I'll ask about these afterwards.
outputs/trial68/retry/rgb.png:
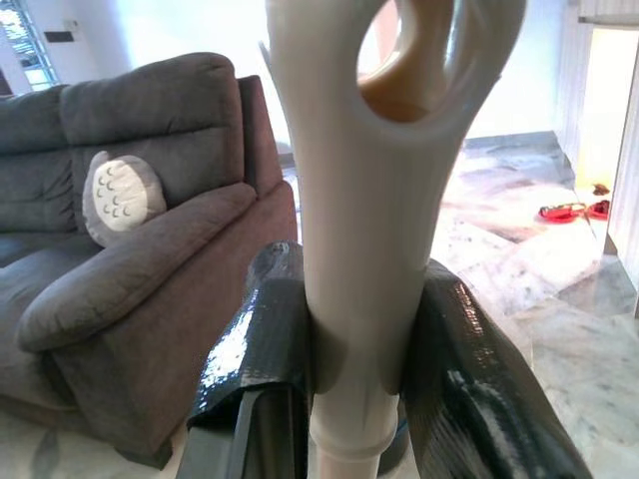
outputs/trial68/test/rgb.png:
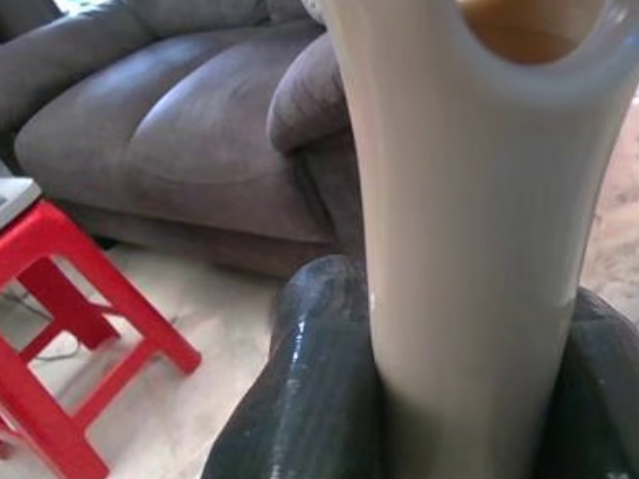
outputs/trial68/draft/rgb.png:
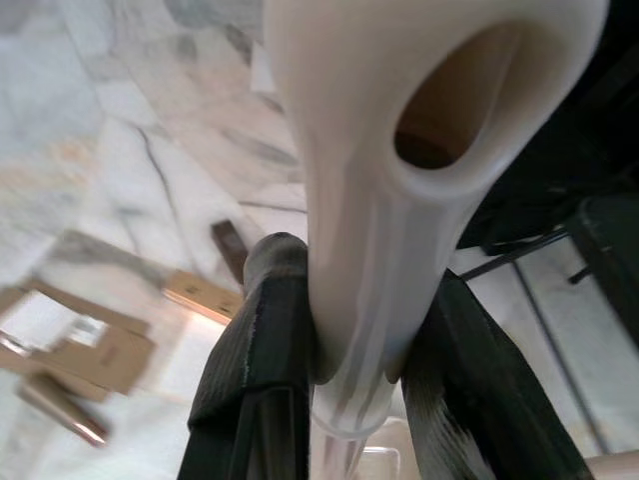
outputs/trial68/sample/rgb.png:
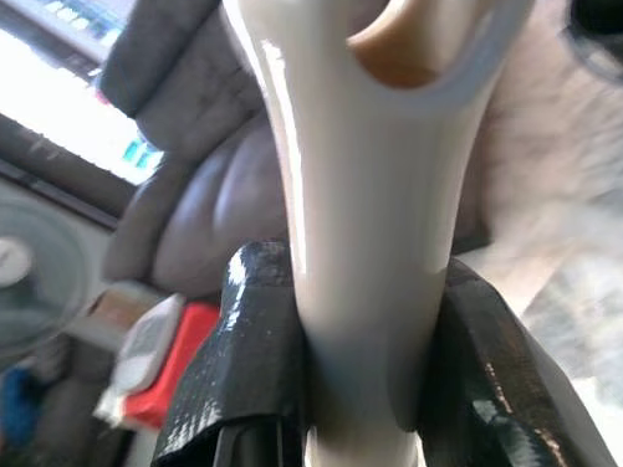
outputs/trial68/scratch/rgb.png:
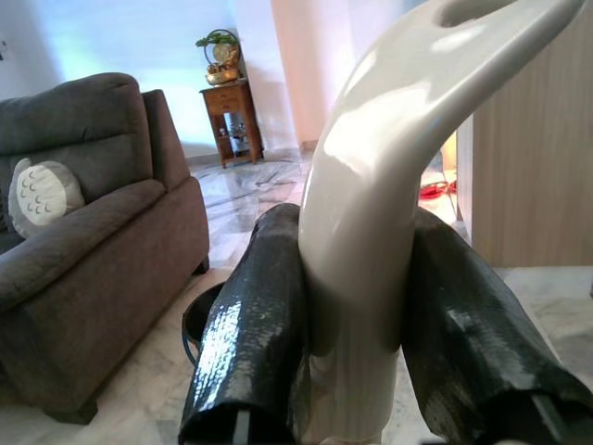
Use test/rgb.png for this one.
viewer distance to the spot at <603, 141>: 5.8 cm
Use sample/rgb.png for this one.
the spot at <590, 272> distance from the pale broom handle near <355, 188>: 90.3 cm
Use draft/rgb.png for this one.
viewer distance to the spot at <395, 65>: 4.9 cm
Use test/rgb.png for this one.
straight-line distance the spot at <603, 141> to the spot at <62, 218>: 114.4 cm
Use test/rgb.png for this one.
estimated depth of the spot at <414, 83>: 6.3 cm
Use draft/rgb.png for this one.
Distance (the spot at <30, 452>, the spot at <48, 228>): 39.7 cm
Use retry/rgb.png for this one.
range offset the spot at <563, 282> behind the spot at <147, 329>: 44.0 cm
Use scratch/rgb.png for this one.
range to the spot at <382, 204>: 5.9 cm
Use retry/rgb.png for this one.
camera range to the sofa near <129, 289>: 79.4 cm
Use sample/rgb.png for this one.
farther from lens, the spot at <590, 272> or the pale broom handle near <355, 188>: The spot at <590, 272>
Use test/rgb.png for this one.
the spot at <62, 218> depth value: 111.7 cm
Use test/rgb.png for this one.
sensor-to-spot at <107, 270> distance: 116.3 cm
